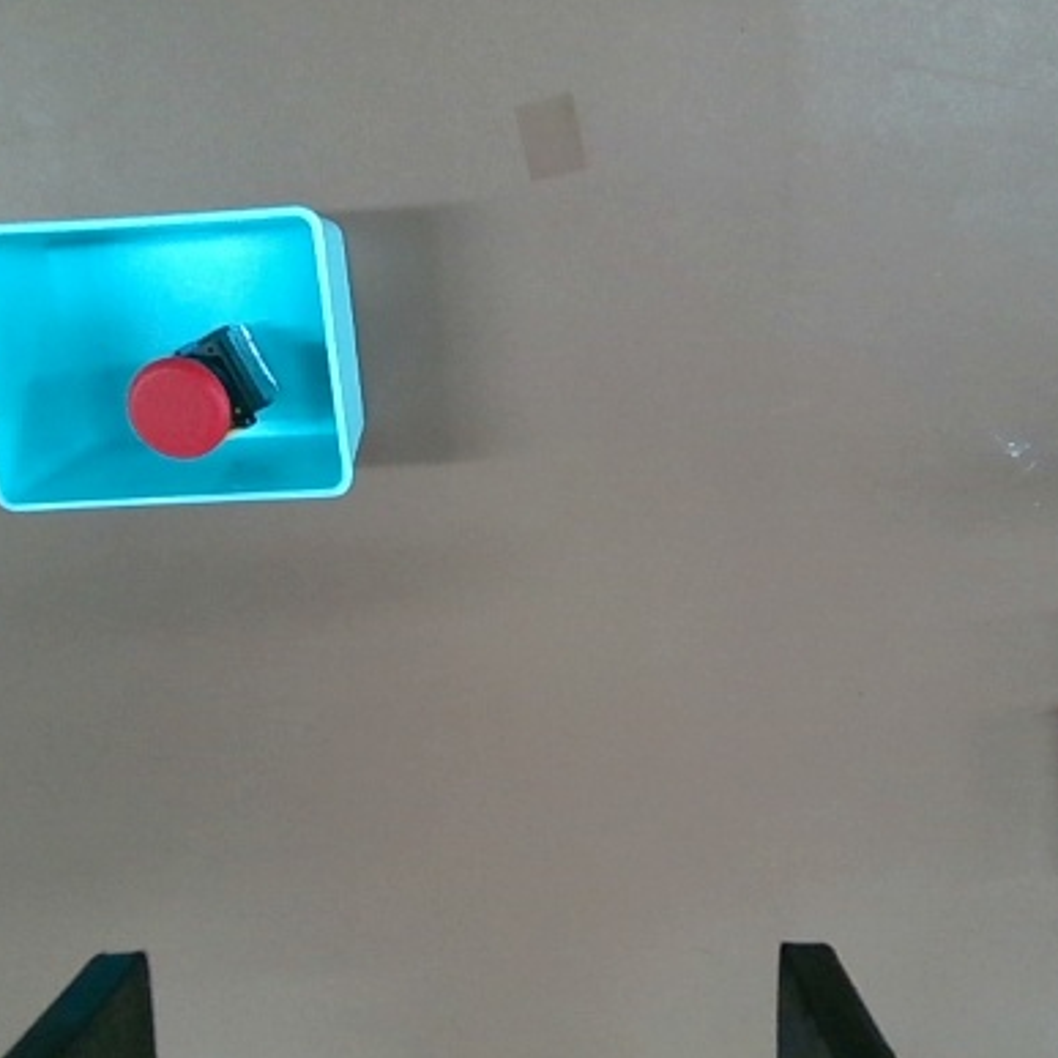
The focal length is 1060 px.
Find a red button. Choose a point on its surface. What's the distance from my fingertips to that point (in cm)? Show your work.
Where the fingertips would meet: at (472, 972), depth ≈ 16.4 cm
Red button: at (181, 408), depth ≈ 39.2 cm
Forward = object depth − fingertip depth = 39.2 − 16.4 = 22.8 cm
Right of the fingertips ≈ -12.2 cm
Down from the fingertips ≈ -12.3 cm
Distance = √(forward² + right² + down²) = √(22.8² + (-12.2)² + (-12.3)²) = 28.6 cm
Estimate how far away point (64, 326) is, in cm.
45.9
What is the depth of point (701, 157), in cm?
43.0
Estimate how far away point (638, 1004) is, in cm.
58.7
